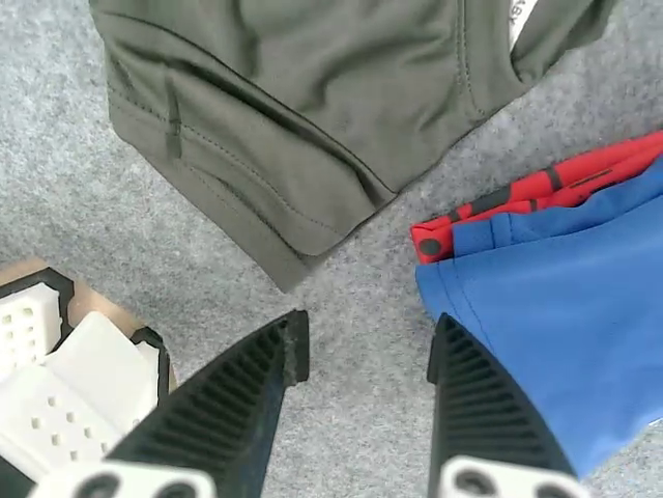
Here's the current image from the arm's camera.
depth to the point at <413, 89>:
8.0 inches
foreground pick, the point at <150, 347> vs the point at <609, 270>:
the point at <609, 270>
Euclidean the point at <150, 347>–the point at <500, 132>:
7.8 inches
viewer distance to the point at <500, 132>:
8.3 inches
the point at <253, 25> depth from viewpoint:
7.5 inches
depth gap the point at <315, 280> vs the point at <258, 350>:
4.8 inches
